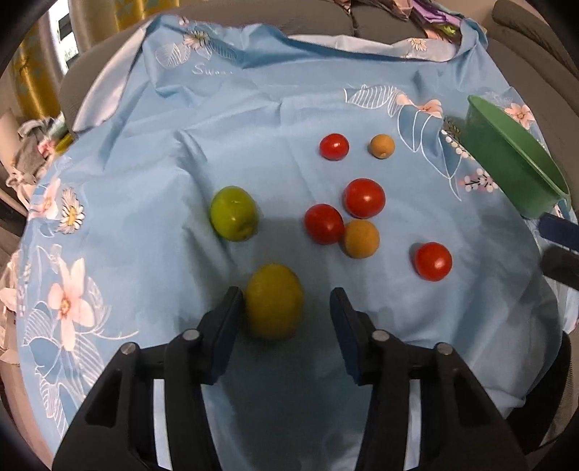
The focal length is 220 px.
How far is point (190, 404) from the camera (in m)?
0.043
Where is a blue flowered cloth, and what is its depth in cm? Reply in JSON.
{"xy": [253, 108], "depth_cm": 20.4}
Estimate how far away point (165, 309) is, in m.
0.127
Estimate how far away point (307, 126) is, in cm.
22.4
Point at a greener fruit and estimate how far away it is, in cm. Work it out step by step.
Position in the image: (233, 212)
Opposite edges: (209, 214), (258, 214)
Apparent size = 258 - 209 = 49 px
Real size ~ 3.4 cm
Depth = focal length * real size / apparent size = 220 * 3.4 / 49 = 15.3 cm
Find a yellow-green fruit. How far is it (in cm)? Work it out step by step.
Position in the image: (274, 300)
Opposite edges: (245, 301), (304, 301)
Apparent size = 304 - 245 = 59 px
Real size ~ 3.1 cm
Depth = focal length * real size / apparent size = 220 * 3.1 / 59 = 11.6 cm
